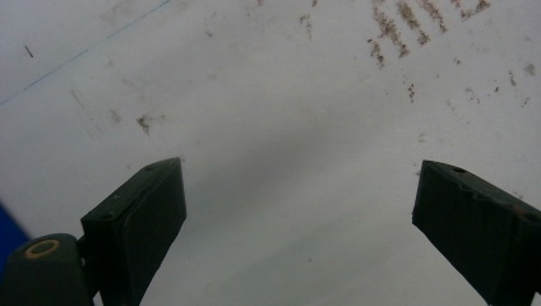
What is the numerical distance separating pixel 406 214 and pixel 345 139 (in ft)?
0.183

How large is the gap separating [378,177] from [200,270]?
0.354ft

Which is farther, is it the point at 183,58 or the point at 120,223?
the point at 183,58

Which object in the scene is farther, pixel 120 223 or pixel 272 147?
pixel 272 147

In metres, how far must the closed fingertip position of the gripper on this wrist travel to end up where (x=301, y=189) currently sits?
0.034

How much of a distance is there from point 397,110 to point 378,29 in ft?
0.133

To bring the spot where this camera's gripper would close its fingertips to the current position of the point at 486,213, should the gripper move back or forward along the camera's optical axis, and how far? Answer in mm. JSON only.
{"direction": "back", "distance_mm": 49}

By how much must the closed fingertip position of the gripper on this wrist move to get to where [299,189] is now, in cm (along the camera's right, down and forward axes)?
(0.5, 1.1, 3.2)

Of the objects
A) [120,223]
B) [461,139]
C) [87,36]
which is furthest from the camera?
[461,139]

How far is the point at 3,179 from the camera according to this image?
13.4cm

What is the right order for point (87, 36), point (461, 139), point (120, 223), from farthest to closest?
point (461, 139) > point (87, 36) > point (120, 223)

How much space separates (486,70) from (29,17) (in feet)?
0.718

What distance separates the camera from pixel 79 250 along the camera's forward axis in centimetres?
6.1

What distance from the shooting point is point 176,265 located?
14.8cm

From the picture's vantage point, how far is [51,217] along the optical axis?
0.457ft

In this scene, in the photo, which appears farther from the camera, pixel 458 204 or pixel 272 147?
pixel 272 147

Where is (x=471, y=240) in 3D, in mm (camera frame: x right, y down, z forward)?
(50, 22, 69)

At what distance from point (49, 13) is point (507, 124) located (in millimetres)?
231

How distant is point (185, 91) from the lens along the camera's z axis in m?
0.133

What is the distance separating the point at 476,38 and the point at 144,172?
16.3 centimetres

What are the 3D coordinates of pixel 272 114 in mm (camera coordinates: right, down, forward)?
(1, -19, 137)

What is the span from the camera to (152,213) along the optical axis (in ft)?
0.246

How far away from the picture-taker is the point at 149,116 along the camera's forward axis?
13.4 centimetres

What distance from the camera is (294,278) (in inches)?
6.07

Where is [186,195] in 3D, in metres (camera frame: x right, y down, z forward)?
(-0.043, 0.022, 0.142)

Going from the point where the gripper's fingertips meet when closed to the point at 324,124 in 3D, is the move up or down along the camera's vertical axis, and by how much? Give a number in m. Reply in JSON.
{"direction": "up", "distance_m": 0.022}

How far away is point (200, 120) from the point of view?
0.135 m
